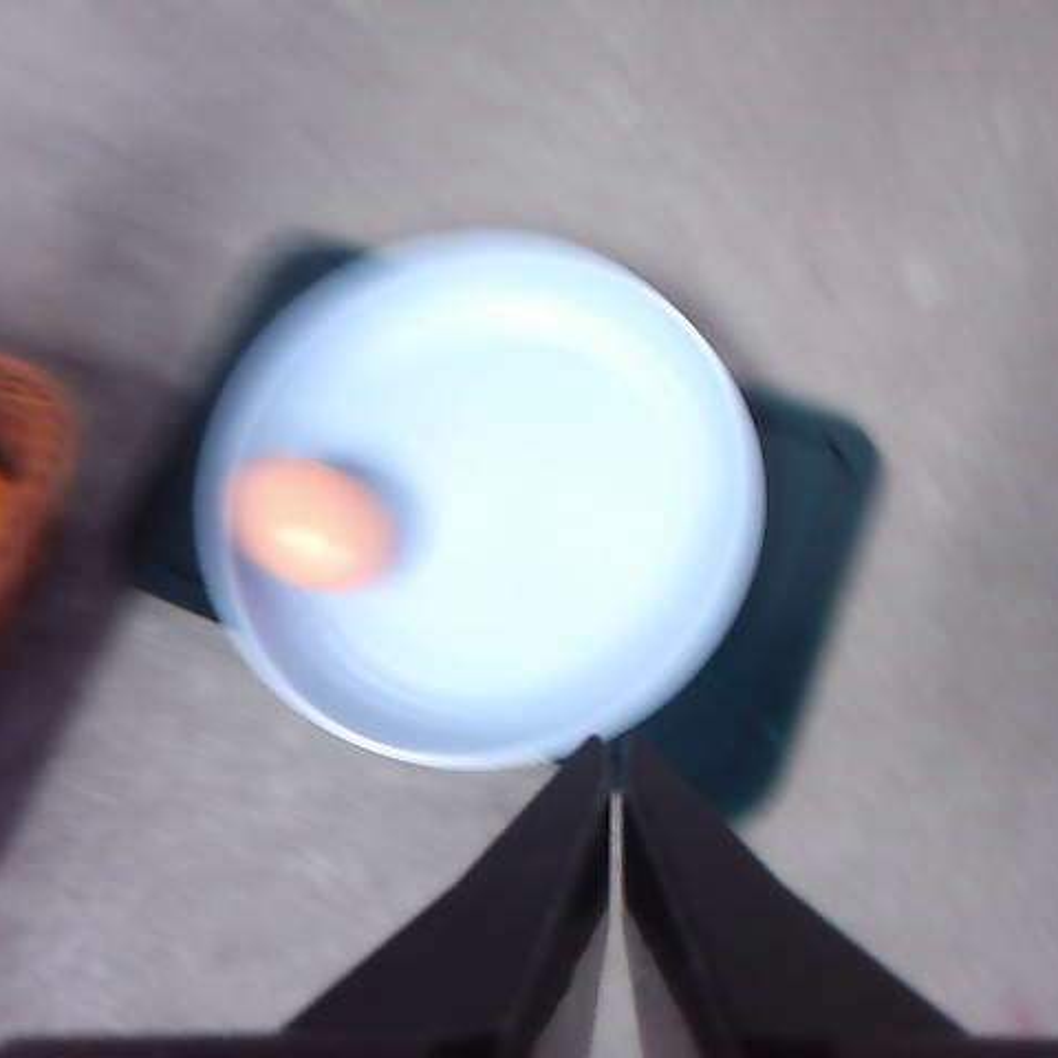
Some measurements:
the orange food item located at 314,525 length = 6 cm
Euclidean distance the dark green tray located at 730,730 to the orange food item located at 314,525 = 16 cm
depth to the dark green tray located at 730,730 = 36 cm
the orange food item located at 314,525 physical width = 4 cm
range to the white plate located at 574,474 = 38 cm
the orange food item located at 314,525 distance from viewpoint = 34 cm
